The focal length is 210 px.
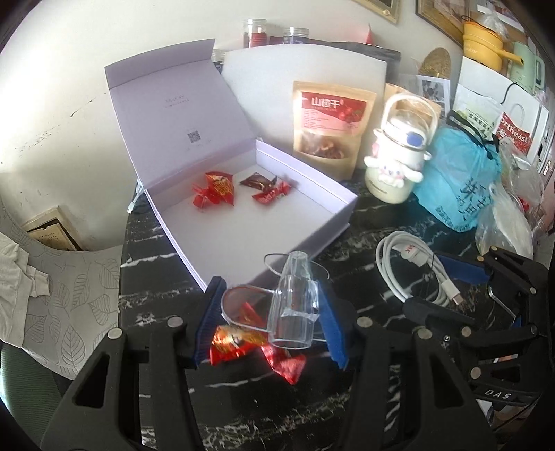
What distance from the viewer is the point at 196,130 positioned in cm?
32.4

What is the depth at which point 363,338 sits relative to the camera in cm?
6.7

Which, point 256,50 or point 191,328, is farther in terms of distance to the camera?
point 256,50

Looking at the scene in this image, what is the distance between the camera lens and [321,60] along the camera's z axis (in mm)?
293

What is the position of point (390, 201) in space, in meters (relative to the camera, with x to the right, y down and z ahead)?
(0.215, -0.038, 0.339)

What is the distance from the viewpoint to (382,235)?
301 mm

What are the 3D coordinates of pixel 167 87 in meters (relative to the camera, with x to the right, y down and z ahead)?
(-0.191, -0.250, 0.301)

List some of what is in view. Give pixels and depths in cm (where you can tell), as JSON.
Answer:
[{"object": "red wrapped candy", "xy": [249, 343], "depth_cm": 17.4}, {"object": "hawthorn snack pouch", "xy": [329, 128], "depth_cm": 31.5}, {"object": "open white box", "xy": [343, 212], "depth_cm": 26.2}, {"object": "clear plastic stand", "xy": [293, 305]}, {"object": "blue plastic bag", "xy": [458, 180]}, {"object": "grey leaf-patterned chair", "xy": [69, 284]}]

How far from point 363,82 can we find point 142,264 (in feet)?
1.598

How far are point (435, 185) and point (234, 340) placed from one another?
1.328ft

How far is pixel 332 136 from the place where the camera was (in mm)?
322

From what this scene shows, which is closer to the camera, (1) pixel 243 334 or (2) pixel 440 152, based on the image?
(1) pixel 243 334

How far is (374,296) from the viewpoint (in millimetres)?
233

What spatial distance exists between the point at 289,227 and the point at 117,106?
1.190ft

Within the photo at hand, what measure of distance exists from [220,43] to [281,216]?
46.8cm

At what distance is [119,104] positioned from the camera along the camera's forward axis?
0.259 metres

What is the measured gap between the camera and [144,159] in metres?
0.280

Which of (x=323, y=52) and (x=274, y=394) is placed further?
(x=323, y=52)
